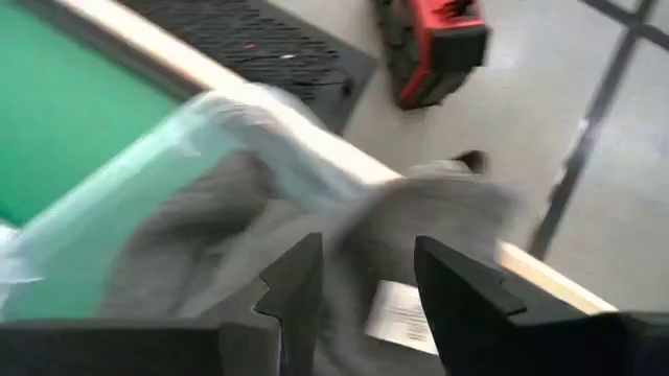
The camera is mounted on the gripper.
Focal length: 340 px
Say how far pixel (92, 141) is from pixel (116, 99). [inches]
1.6 inches
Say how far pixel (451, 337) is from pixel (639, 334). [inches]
1.9 inches
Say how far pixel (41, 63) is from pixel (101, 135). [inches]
3.3 inches
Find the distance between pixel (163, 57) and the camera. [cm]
28.4 centimeters
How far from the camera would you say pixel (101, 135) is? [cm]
28.6 centimeters
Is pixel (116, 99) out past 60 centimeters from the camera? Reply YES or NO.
NO
